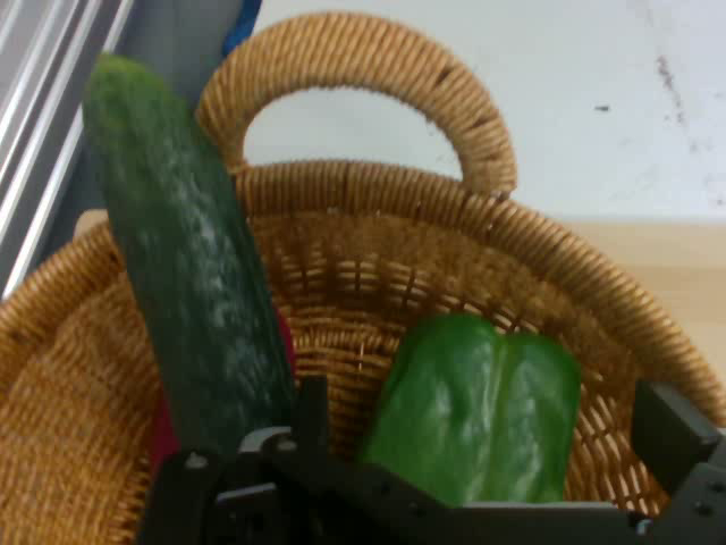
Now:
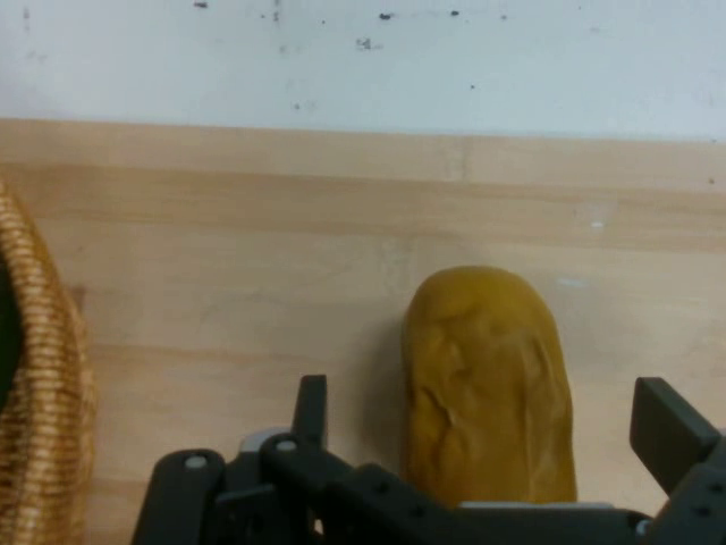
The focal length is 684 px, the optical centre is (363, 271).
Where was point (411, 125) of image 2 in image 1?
out of view
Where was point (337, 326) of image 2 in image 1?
out of view
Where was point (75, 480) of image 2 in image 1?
out of view
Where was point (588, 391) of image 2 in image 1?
out of view
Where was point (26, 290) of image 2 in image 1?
[712, 387]
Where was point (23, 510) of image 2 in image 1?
out of view
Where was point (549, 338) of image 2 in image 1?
out of view
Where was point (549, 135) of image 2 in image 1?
out of view
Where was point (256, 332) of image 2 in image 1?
out of view
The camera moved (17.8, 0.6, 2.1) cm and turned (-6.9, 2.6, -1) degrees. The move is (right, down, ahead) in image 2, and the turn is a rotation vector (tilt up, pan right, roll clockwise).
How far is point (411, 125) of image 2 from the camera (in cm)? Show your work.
In image 1: out of view, so can't triangulate
Depth ≈ 28.3 cm
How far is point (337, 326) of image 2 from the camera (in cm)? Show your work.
In image 1: out of view, so can't triangulate
Depth ≈ 25.7 cm
